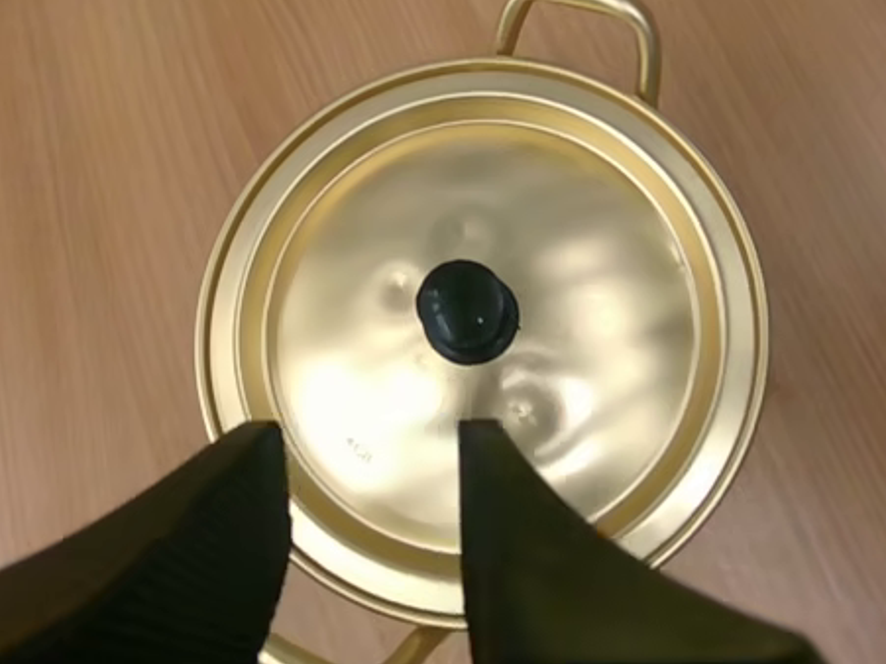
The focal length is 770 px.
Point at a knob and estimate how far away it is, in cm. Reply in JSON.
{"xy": [464, 317], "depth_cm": 20.2}
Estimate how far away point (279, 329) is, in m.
0.243
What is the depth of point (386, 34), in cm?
34.1
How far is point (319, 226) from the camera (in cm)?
24.8
